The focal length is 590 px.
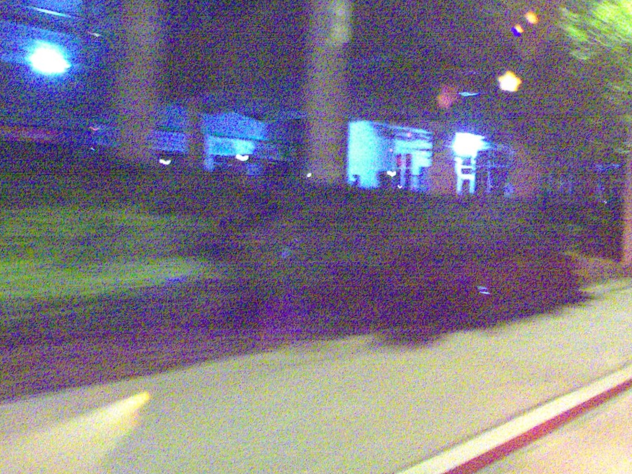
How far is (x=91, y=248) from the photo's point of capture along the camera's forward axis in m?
5.65

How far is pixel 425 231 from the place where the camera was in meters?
8.26

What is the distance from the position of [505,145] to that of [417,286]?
403 cm

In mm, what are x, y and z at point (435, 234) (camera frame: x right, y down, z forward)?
(1695, -30, 8273)

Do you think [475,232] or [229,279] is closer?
[229,279]

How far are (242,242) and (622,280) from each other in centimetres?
719

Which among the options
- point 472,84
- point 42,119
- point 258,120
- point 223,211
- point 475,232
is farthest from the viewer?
point 258,120

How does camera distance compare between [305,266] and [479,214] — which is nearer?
[305,266]

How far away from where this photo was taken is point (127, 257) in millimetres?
5527

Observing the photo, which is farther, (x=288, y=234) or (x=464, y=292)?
(x=464, y=292)

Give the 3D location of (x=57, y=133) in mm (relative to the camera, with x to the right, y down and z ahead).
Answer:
(-15946, -6185, 36314)

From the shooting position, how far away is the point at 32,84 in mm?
34564

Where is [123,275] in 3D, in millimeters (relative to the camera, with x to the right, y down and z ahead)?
(-1638, 315, 5060)

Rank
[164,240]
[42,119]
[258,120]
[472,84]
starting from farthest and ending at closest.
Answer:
[258,120] > [42,119] > [472,84] > [164,240]

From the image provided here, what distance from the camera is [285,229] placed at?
7.45 meters

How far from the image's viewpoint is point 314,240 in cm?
731

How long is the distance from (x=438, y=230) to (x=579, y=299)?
2.19 meters

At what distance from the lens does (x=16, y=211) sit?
6.25 meters

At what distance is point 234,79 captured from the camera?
907 inches

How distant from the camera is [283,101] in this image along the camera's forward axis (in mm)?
29062

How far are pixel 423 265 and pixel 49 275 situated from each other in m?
4.94

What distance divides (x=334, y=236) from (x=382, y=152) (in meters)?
39.2

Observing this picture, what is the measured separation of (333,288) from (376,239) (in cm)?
168
